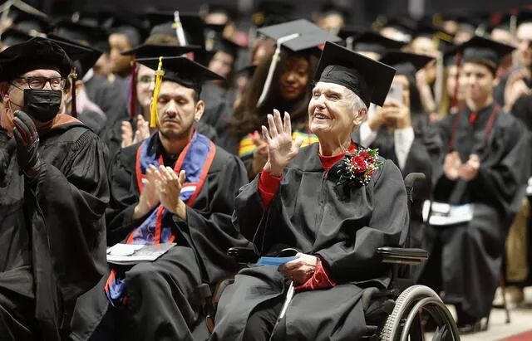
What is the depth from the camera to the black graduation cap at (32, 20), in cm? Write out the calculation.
Edge pixels: (14, 18), (50, 29)
True size parallel to the image plane: about 36.3 cm
Size in pixels = sqrt((50 - 14)^2 + (29 - 18)^2) = 38 px
Focal length: about 1950 px
Distance from the camera = focal length * true size / size in pixels = 1950 * 36.3 / 38 = 1862.8 cm
